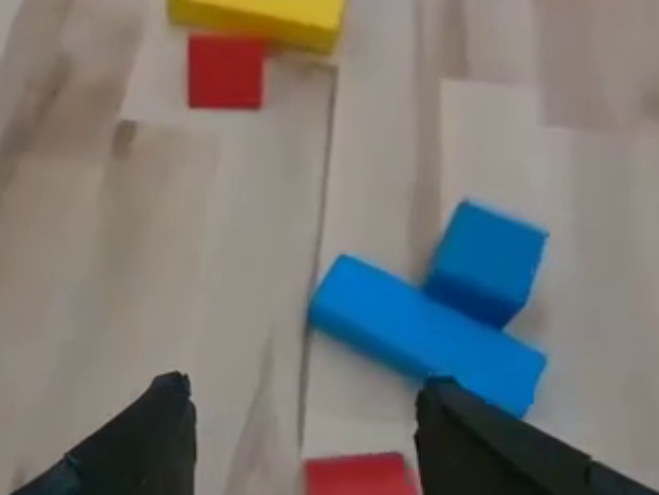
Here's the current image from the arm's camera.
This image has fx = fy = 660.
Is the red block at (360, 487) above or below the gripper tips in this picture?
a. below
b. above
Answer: a
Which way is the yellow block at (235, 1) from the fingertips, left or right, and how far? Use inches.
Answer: left 0.6 in
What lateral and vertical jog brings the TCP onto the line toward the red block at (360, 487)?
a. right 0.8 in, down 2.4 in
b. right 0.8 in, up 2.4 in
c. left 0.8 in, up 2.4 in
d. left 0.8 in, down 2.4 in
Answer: a
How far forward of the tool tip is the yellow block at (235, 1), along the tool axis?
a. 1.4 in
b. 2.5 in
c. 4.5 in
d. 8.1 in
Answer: d
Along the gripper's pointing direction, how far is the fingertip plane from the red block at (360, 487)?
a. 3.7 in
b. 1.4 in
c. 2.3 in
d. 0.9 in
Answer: c
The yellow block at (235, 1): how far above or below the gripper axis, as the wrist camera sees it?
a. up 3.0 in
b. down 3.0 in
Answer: a
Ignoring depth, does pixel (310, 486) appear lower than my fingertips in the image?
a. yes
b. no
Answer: a
